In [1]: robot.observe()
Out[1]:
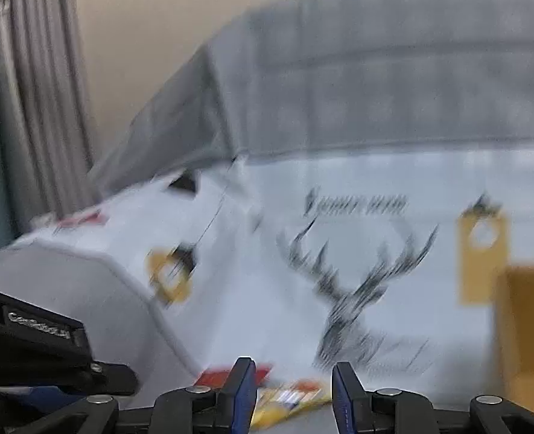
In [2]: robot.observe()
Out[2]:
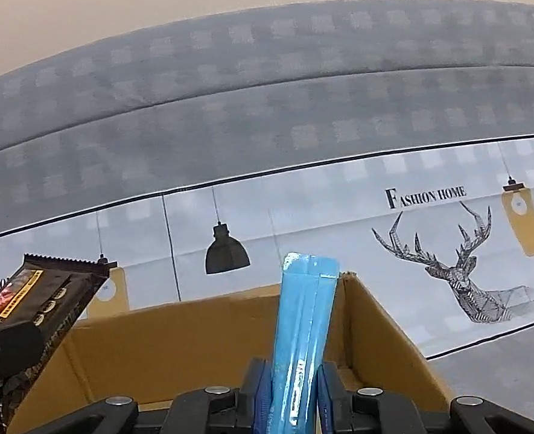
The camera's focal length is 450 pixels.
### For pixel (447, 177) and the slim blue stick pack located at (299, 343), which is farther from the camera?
Pixel (447, 177)

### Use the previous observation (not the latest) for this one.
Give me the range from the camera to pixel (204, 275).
19.6 inches

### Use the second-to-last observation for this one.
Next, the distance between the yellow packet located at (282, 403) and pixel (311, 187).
11.6 inches

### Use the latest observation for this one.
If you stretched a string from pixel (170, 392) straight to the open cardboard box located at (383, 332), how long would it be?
8.7 inches

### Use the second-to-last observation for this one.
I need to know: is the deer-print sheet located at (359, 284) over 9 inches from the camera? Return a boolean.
True

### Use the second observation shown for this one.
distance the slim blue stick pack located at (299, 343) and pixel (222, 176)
19.2 inches

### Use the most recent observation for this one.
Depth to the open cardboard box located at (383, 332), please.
12.7 inches

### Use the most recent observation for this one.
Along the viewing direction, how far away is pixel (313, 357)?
5.5 inches

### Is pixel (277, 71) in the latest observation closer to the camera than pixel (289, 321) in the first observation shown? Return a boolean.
False

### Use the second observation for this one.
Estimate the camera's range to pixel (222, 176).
24.4 inches

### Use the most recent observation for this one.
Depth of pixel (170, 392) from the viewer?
16.3 inches

